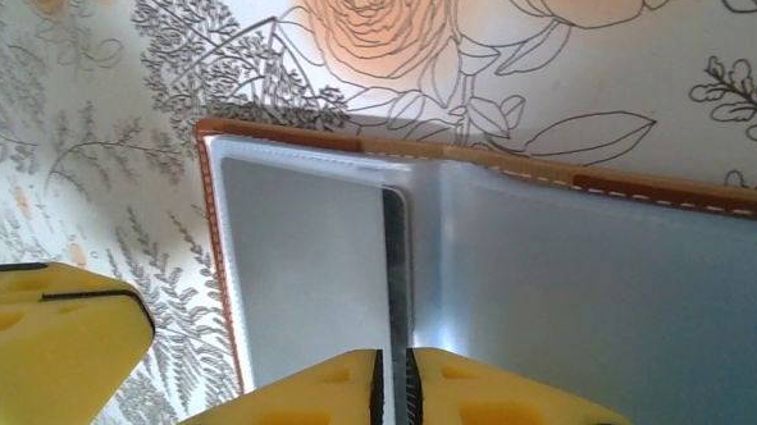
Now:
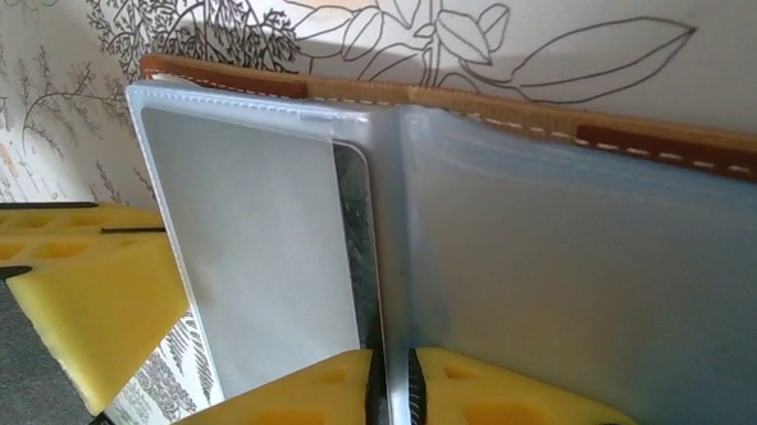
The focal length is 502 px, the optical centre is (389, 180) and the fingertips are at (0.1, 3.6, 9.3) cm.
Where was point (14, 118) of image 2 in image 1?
[41, 163]
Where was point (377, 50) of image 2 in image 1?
[417, 122]
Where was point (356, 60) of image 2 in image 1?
[399, 129]
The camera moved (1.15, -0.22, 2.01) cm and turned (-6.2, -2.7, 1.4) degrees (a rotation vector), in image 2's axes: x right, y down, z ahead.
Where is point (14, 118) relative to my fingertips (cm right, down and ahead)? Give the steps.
In image 1: (41, 163)
Lens distortion: small
Corrected for the turn = (41, 163) rotated by (6.2, 2.7, -1.4) degrees = (71, 118)
Disparity in x = 71 − 14 = 57 px
Pixels from centre = 71 − 389 = -318 px
Depth = (focal length × move right − pixels from centre × move ahead) ÷ disparity = (502 × 1.15 − (-318) × 2.01) ÷ 57 = (577.3 − (-639.18)) ÷ 57 = 1216.48 ÷ 57 = 21.3 cm
Right of the camera ≈ -16.1 cm
Down from the camera ≈ -2.7 cm
From the fingertips = (right, down, depth) − fingertips = (-16.1, -2.7, 21.3) − (0.1, 3.6, 9.3) = (-16.2, -6.3, 12.0) cm
Is that point where the fingertips would close? no
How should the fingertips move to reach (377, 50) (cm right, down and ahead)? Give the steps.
In image 1: (417, 122)
Lens distortion: small
Corrected for the turn = (417, 122) rotated by (6.2, 2.7, -1.4) degrees = (439, 65)
Disparity in x = 439 − 377 = 62 px
Pixels from centre = 439 − 389 = 50 px
Depth = (focal length × move right − pixels from centre × move ahead) ÷ disparity = (502 × 1.15 − 50 × 2.01) ÷ 62 = (577.3 − 100.5) ÷ 62 = 476.8 ÷ 62 = 7.7 cm
Right of the camera = (x − centre x) × depth ÷ focal length = (377 − 389) × 7.7 ÷ 502 = -0.2 cm
Down from the camera = (y − centre y) × depth ÷ focal length = (50 − 180) × 7.7 ÷ 502 = -2.0 cm
From the fingertips = (right, down, depth) − fingertips = (-0.2, -2.0, 7.7) − (0.1, 3.6, 9.3) = (-0.3, -5.6, -1.6) cm
Is that point where the fingertips would close? no
